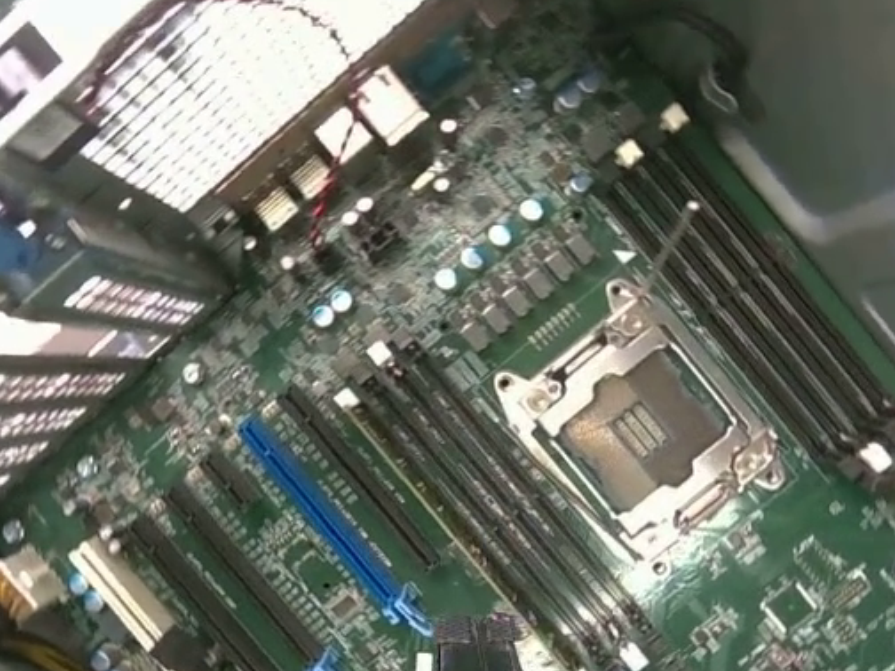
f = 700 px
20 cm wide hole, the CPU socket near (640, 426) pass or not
yep
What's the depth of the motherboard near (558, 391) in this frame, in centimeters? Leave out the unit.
27.0
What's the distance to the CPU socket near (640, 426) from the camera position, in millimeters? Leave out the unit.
270
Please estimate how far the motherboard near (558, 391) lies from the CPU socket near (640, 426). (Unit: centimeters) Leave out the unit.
3.5
